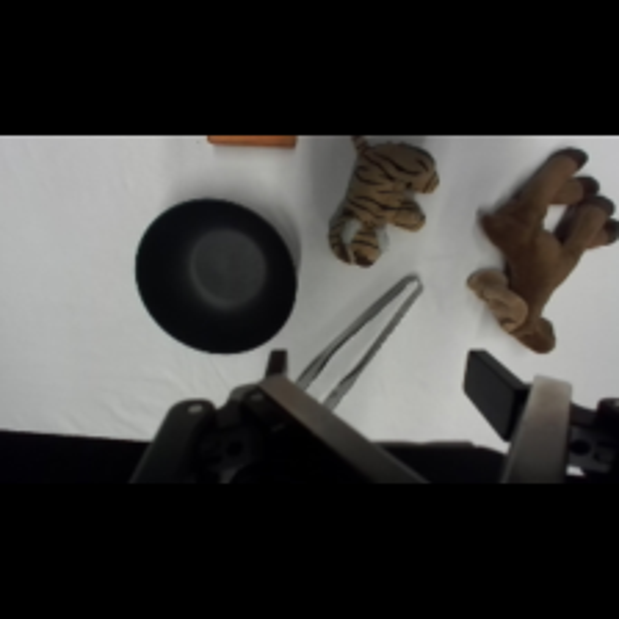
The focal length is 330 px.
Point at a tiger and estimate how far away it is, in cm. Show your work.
Position in the image: (382, 181)
Edges: (346, 196), (424, 215)
Span in pixels = √((424 − 346)² + (215 − 196)²) = 80 px
Real span ≈ 8.6 cm
Depth = focal length × real span ÷ span in pixels = 330 × 8.6 ÷ 80 = 35.5 cm
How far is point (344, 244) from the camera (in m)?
0.366
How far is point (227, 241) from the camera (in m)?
0.416
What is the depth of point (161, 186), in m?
0.392
